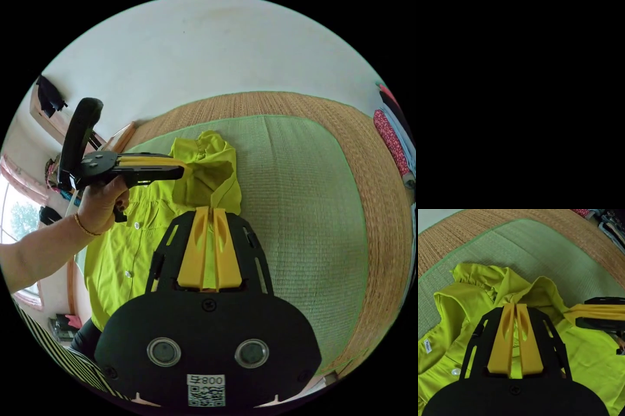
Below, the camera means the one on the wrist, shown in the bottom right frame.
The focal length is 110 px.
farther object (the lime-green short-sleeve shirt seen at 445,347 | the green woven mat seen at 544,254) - The green woven mat
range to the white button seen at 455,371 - 200 millimetres
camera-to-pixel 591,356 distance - 271 millimetres
